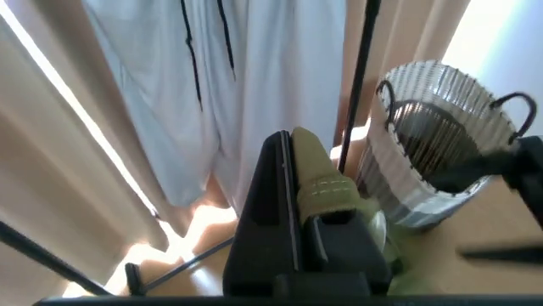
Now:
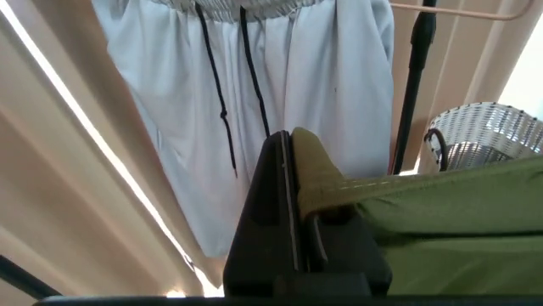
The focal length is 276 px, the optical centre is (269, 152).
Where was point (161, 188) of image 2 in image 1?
[124, 133]
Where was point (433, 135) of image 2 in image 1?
[384, 89]
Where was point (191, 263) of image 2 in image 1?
[157, 214]
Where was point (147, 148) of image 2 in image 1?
[108, 88]
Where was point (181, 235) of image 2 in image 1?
[146, 185]
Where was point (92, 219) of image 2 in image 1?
[49, 165]
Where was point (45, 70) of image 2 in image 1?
out of view
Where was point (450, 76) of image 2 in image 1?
[401, 35]
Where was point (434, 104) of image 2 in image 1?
[386, 63]
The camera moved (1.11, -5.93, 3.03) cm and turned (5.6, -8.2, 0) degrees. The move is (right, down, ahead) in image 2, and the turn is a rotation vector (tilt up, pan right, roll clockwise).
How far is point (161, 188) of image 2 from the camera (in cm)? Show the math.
In image 1: (124, 133)
Lens distortion: small
Without the rotation = (124, 133) rotated by (-5.6, 8.2, 0) degrees = (171, 160)
Parallax in y = 160 - 188 = -28 px
Pixels from centre = 160 - 152 = 8 px
Depth = (focal length * move down - pixels from centre * move ahead) / parallax = (276 * (-5.93) - 8 * 3.03) / (-28) = (-1636.68 - 24.24) / (-28) = -1660.92 / (-28) = 59.3 cm
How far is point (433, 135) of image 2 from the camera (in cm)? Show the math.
In image 1: (384, 89)
Lens distortion: small
Without the rotation = (384, 89) rotated by (-5.6, 8.2, 0) degrees = (431, 113)
Parallax in y = 113 - 135 = -22 px
Pixels from centre = 113 - 152 = -39 px
Depth = (focal length * move down - pixels from centre * move ahead) / parallax = (276 * (-5.93) - (-39) * 3.03) / (-22) = (-1636.68 - (-118.17)) / (-22) = -1518.51 / (-22) = 69.0 cm
